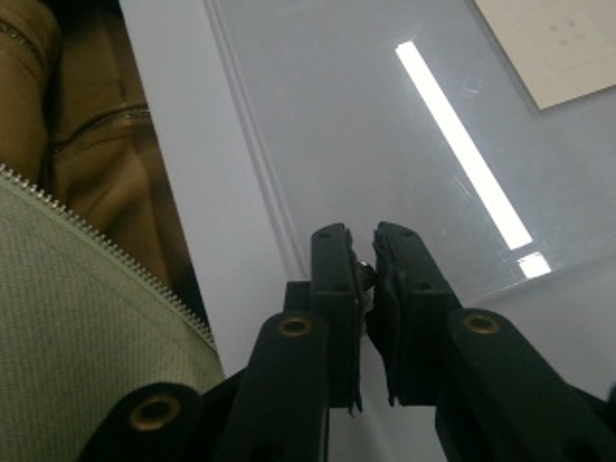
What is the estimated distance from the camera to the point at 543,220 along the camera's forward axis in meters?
0.121

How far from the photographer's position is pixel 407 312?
0.246 ft

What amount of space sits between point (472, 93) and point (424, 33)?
1.15 inches

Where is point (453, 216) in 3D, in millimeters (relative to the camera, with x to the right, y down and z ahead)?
(44, -4, 125)

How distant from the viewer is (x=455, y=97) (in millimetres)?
137

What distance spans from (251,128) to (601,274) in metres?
0.116

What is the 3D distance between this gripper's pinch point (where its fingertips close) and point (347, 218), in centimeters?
1.9

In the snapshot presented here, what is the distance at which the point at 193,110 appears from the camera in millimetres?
146

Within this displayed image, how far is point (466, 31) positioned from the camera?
0.144m

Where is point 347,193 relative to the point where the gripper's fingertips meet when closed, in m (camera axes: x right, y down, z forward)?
(-0.001, -0.018, 0.019)

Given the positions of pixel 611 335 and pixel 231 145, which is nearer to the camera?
pixel 611 335

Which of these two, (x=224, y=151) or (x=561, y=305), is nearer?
(x=561, y=305)

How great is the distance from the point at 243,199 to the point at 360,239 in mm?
40

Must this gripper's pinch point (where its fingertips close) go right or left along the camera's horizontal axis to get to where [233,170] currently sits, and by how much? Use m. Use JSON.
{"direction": "left", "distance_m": 0.037}

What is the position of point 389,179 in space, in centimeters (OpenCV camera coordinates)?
(2.6, -1.6, 13.0)

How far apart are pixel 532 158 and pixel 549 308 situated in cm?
4.7

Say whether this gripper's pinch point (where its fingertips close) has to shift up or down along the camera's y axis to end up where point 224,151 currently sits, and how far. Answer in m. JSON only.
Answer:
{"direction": "up", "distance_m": 0.033}

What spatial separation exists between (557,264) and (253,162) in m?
0.097

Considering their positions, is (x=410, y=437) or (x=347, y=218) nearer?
(x=410, y=437)

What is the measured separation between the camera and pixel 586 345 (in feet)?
0.359

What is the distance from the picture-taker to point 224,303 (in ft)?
0.410

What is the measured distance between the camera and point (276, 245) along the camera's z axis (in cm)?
12.8

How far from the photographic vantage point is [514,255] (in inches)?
4.68

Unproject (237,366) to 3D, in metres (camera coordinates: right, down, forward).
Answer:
(-0.020, 0.038, 0.119)

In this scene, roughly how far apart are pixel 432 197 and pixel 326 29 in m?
0.074
